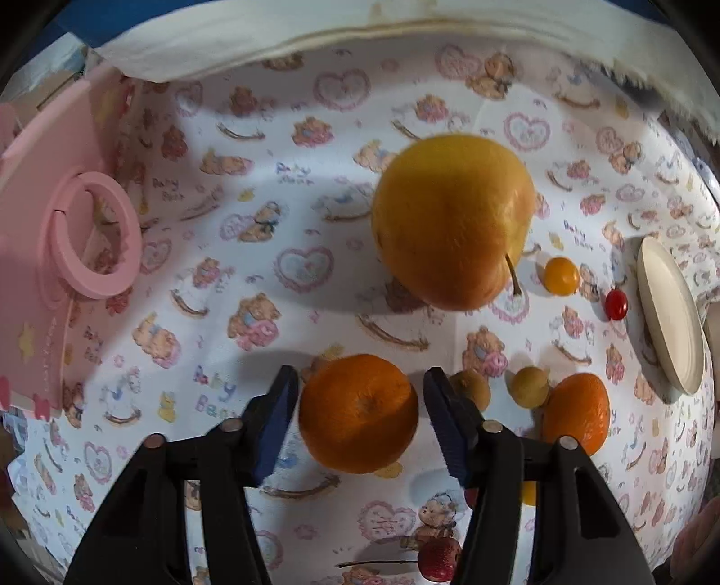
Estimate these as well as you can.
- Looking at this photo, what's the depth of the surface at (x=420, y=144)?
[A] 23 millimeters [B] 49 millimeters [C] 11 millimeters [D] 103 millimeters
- [D]
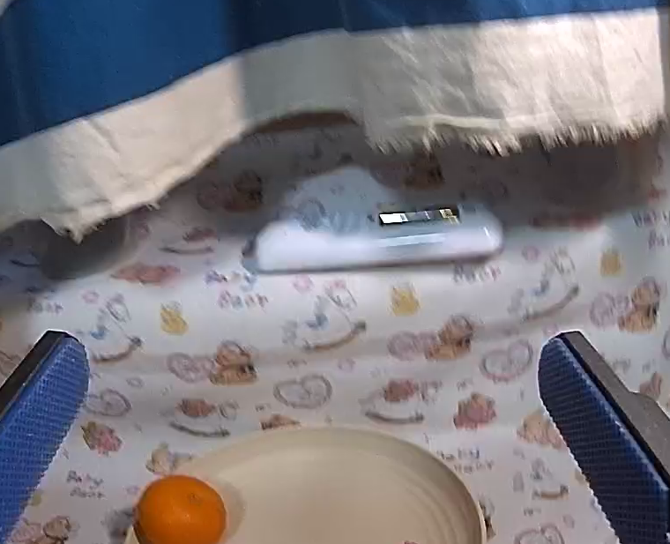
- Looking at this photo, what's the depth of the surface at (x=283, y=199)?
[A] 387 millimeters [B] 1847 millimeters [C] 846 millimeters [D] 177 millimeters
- [A]
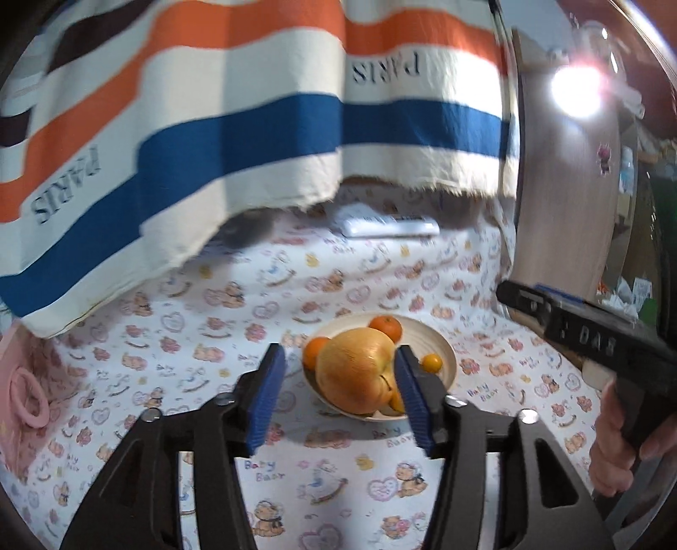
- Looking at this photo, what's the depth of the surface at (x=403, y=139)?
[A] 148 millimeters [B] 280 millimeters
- [B]
